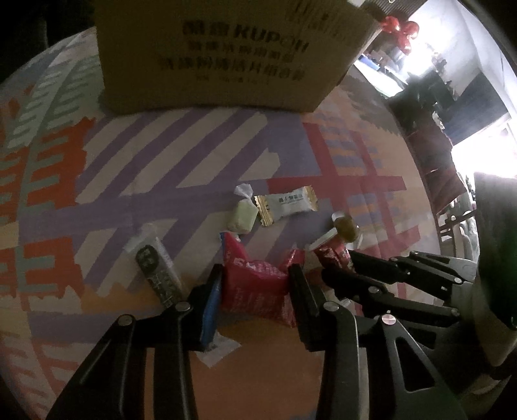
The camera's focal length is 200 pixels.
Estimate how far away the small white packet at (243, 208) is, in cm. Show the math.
Actual span ≈ 1.8 cm
Edges: (235, 207), (258, 211)
Span in the image = √((258 − 235)² + (211 − 207)²) = 23 px
Distance from the camera = focal length × actual span ÷ span in the image = 200 × 1.8 ÷ 23 = 15.7 cm
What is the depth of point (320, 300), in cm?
8.3
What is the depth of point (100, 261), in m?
0.11
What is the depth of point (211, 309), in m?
0.08
